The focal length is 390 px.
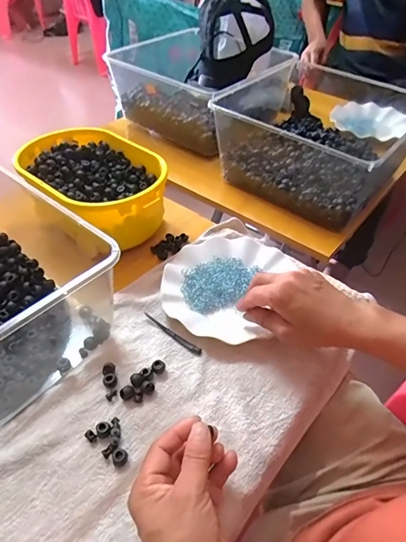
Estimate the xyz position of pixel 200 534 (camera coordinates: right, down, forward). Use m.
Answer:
(-0.002, 0.186, 0.274)

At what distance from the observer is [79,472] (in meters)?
0.375

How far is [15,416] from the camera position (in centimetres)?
41.3

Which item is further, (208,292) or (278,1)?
(278,1)

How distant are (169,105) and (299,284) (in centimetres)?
60.6

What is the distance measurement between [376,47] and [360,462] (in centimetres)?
137.5

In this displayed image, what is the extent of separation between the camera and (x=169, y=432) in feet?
1.130

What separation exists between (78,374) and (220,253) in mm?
254

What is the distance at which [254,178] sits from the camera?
2.306 ft

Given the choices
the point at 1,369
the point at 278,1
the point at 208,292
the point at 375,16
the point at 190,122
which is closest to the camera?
the point at 1,369

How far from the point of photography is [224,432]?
0.400 meters

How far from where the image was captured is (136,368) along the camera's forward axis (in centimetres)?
45.7

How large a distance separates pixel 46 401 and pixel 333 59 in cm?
144.0

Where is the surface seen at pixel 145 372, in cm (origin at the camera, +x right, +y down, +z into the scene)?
(-6.4, 11.3, 44.1)

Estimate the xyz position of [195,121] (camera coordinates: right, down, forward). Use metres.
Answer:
(-0.014, -0.285, 0.763)

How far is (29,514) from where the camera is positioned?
0.352m

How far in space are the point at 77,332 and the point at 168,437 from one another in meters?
0.196

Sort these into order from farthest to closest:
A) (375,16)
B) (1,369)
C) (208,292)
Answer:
1. (375,16)
2. (208,292)
3. (1,369)

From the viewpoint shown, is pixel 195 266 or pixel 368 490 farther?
pixel 195 266

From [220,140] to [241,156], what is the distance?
4.7 cm

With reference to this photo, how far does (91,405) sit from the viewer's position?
424 mm

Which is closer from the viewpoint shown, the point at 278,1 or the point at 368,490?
the point at 368,490

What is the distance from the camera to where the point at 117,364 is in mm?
463
